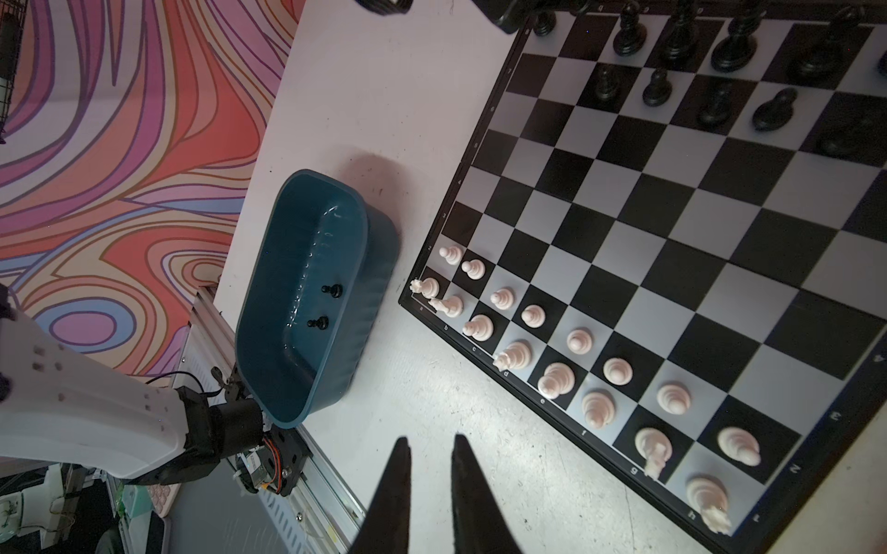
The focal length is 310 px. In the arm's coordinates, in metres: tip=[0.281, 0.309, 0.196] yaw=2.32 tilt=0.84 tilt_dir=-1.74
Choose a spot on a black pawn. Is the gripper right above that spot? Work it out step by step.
Black pawn: at (774, 112)
Where the gripper would land: (547, 381)
Gap right in the image ≈ 0.133 m
Gap up in the image ≈ 0.146 m
Image right, in the arm's axes = (cos(yaw), sin(yaw)) = (cos(2.32), sin(2.32)) = (-0.681, 0.732)
Image up, in the arm's axes = (-sin(yaw), cos(yaw)) = (-0.732, -0.681)
Move = gap right × image right + gap up × image up = 0.133 × (-0.681, 0.732) + 0.146 × (-0.732, -0.681) = (-0.197, -0.002) m
Target = tip + move = (0.281, 0.309) + (-0.197, -0.002) = (0.084, 0.307) m
Distance to move = √((-0.197)² + (-0.002)²) = 0.197 m
Lined up (within 0.02 m)? 0.197 ≥ 0.02, so no
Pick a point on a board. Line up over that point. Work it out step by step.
Board: at (685, 239)
Where the gripper would land: (547, 381)
Gap right in the image ≈ 0.090 m
Gap up in the image ≈ 0.087 m
Image right, in the arm's axes = (cos(yaw), sin(yaw)) = (cos(2.32), sin(2.32)) = (-0.681, 0.732)
Image up, in the arm's axes = (-sin(yaw), cos(yaw)) = (-0.732, -0.681)
Move = gap right × image right + gap up × image up = 0.090 × (-0.681, 0.732) + 0.087 × (-0.732, -0.681) = (-0.125, 0.007) m
Target = tip + move = (0.281, 0.309) + (-0.125, 0.007) = (0.156, 0.316) m
Distance to move = √((-0.125)² + 0.007²) = 0.125 m
Lined up to begin with (within 0.02 m)? 0.125 ≥ 0.02, so no
